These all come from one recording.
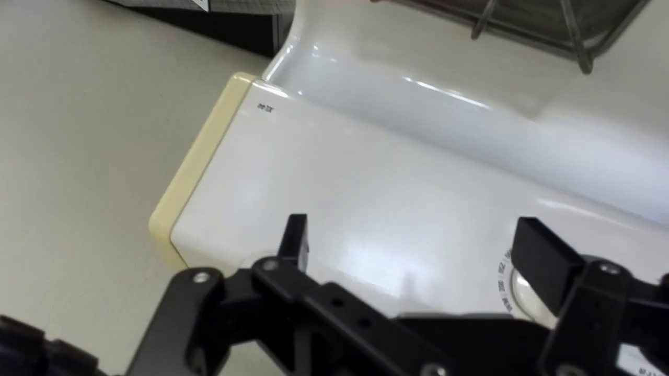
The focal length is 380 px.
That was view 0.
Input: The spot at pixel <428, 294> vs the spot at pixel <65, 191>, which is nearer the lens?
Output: the spot at pixel <428, 294>
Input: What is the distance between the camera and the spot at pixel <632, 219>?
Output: 295 mm
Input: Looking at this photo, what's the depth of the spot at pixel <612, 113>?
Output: 384 mm
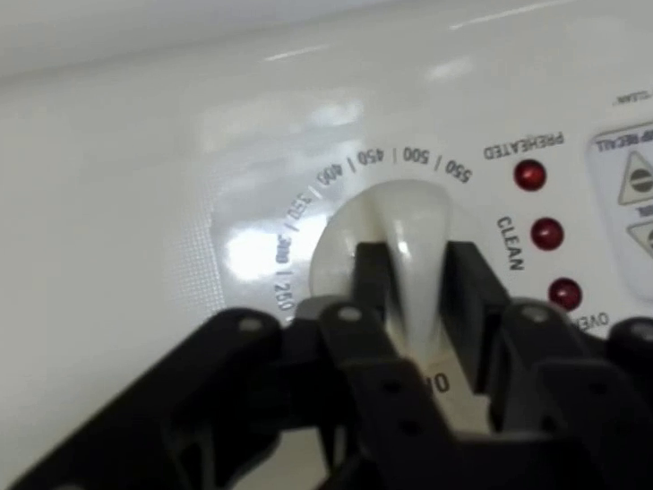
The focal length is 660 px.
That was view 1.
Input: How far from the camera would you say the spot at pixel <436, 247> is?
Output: 171 mm
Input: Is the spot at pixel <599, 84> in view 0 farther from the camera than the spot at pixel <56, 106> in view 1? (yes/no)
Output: yes
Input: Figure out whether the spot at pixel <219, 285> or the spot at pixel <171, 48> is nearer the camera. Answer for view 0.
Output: the spot at pixel <219, 285>
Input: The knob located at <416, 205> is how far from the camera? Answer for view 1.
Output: 174 mm
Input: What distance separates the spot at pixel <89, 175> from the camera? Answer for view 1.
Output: 186 mm
